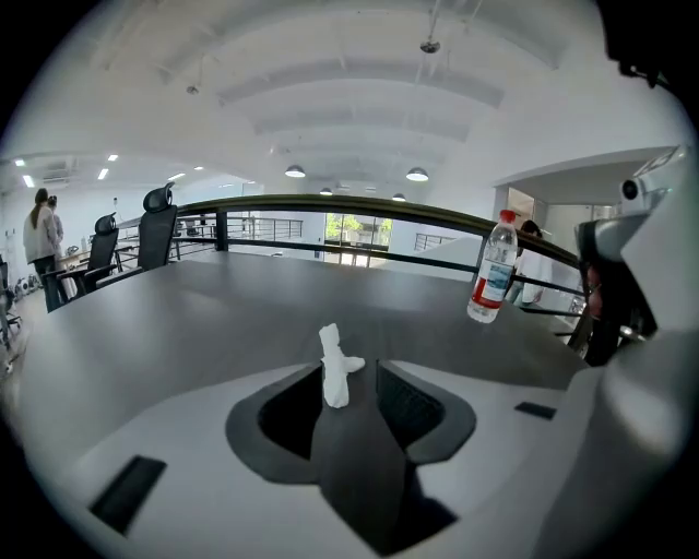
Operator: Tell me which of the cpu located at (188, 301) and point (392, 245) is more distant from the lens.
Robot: cpu not found
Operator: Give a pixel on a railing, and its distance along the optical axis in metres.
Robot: (360, 209), 0.65 metres
